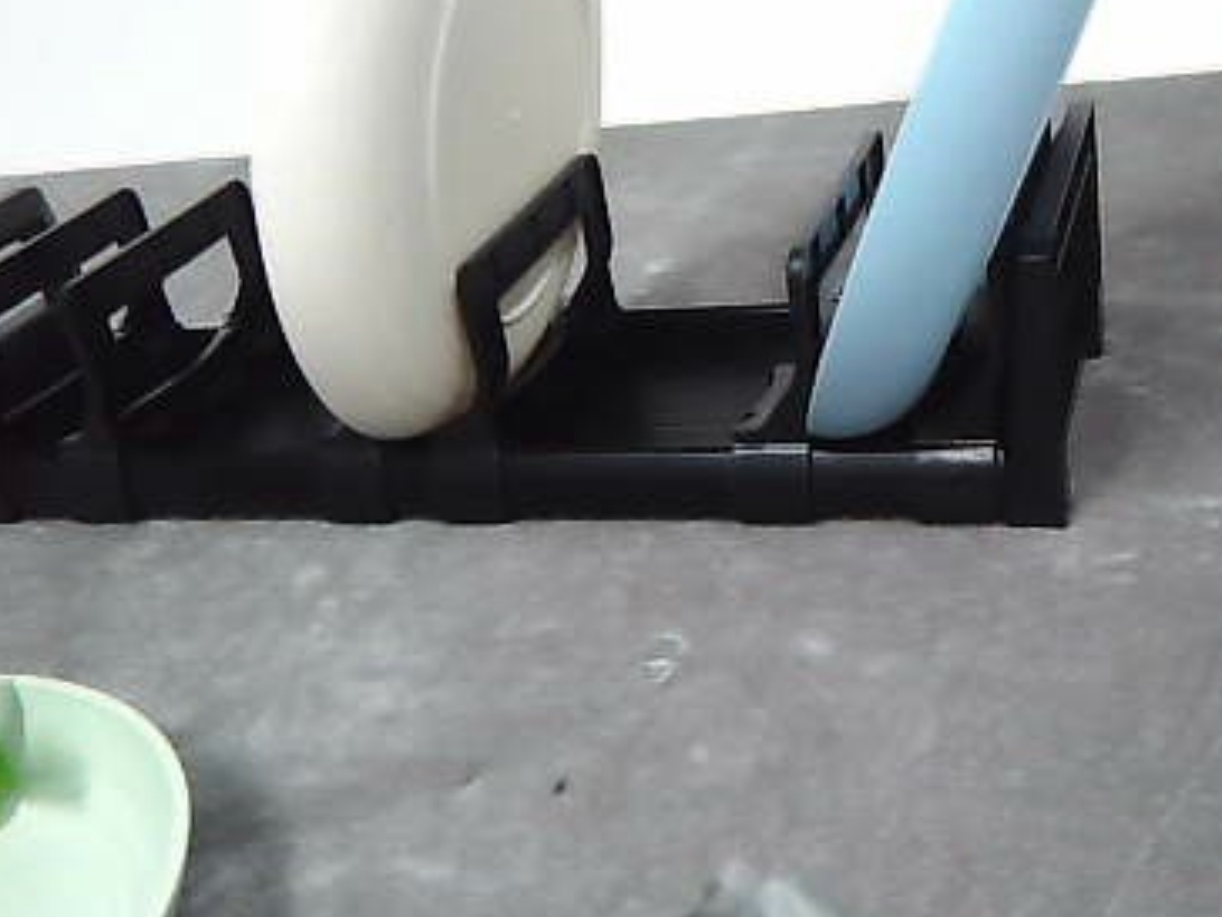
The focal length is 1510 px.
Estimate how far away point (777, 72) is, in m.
0.753
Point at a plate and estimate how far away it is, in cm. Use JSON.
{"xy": [978, 115], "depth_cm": 32.0}
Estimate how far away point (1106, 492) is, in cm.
41.5
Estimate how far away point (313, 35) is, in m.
0.352
